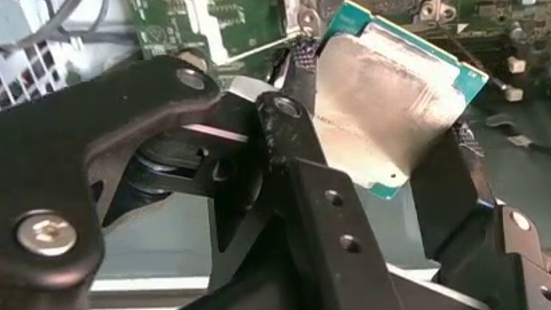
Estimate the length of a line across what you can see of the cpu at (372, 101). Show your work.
Actual size ≈ 3.9 cm
Opposite edges: (316, 69), (436, 137)
Size in the image = √((436 - 316)² + (137 - 69)²) = 138 px
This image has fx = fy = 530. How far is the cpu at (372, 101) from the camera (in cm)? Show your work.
Depth = focal length × actual size / size in the image = 530 × 3.9 / 138 = 15.0 cm
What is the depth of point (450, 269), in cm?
12.0
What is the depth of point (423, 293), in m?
0.087
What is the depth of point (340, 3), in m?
0.309
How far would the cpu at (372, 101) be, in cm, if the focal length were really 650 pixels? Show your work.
Depth = focal length × actual size / size in the image = 650 × 3.9 / 138 = 18.4 cm
